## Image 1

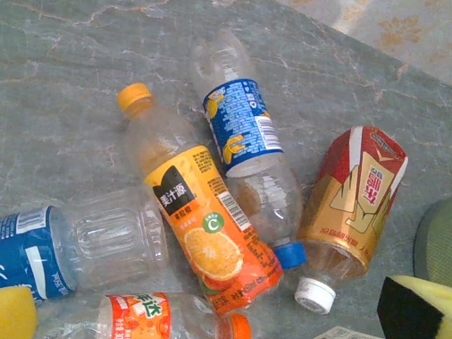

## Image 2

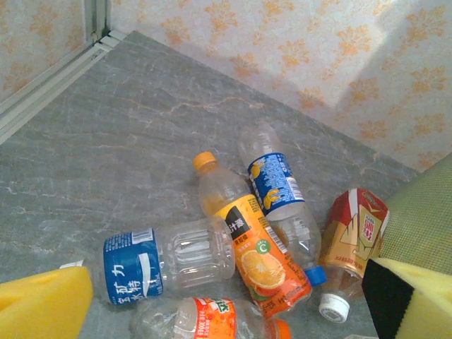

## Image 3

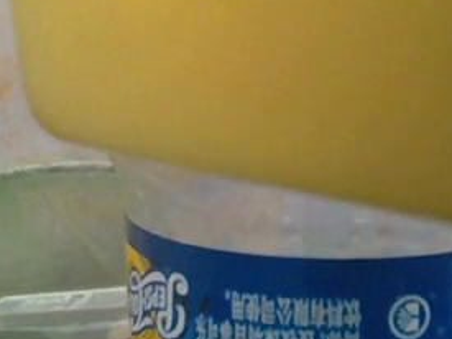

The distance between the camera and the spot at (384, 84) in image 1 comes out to 49.0 centimeters.
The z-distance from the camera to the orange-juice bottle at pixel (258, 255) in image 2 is 29.5 centimeters.
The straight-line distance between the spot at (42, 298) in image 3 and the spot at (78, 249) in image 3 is 4.0 centimeters.
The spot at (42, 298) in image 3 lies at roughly 42.7 centimeters from the camera.
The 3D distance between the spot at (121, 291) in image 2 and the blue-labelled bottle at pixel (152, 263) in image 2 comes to 3.5 centimeters.
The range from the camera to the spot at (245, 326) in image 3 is 5.8 centimeters.
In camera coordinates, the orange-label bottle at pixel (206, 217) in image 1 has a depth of 26.8 centimeters.
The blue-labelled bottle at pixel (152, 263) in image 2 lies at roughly 24.6 centimeters from the camera.
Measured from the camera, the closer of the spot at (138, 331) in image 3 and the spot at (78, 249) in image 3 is the spot at (138, 331) in image 3.
